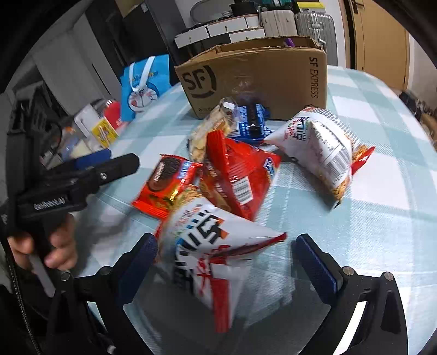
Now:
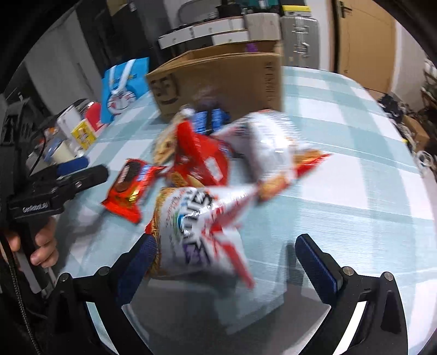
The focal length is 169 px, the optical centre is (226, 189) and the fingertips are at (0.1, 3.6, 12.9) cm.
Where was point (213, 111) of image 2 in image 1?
[256, 106]
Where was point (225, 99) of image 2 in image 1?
[265, 95]
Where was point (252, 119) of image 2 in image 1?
[310, 118]
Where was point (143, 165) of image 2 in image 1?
[182, 162]
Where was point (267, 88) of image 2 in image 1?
[312, 84]
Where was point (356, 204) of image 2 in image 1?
[397, 204]
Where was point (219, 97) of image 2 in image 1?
[259, 92]
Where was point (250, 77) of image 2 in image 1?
[294, 73]
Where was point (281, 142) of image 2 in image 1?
[344, 140]
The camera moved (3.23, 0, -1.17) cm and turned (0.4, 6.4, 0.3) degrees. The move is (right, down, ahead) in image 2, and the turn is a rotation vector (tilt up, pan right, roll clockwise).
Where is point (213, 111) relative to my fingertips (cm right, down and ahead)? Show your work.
Match in image 1: (256, 106)
Lens distortion: too large to triangulate
Depth by eye ~ 22.6 cm
Right of the camera ~ -1.9 cm
Down from the camera ~ -11.2 cm
Offset = (right, down, depth) - fingertips = (-1.9, -11.2, 22.6) - (0.1, 3.6, 12.9) = (-2.0, -14.8, 9.7) cm
Between the fingers? no
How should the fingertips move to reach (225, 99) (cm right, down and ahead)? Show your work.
Match in image 1: (265, 95)
Lens distortion: too large to triangulate
Depth by eye ~ 22.2 cm
Right of the camera ~ -0.2 cm
Down from the camera ~ -13.1 cm
Offset = (right, down, depth) - fingertips = (-0.2, -13.1, 22.2) - (0.1, 3.6, 12.9) = (-0.3, -16.7, 9.3) cm
Between the fingers? no
